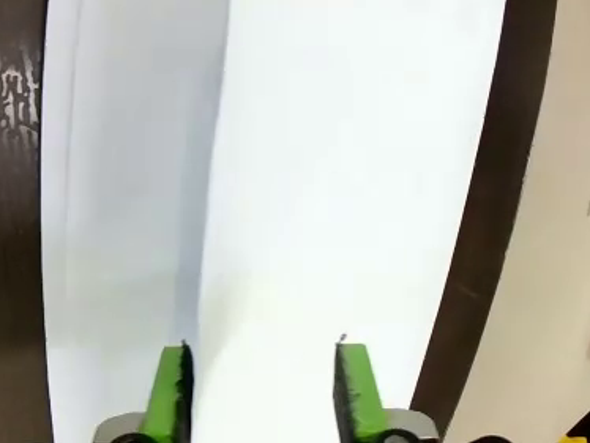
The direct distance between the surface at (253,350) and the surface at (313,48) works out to 12.3 centimetres.
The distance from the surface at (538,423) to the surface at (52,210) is 60.3 centimetres.
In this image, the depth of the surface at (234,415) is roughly 23.8 centimetres.
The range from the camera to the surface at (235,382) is 23.2 centimetres.
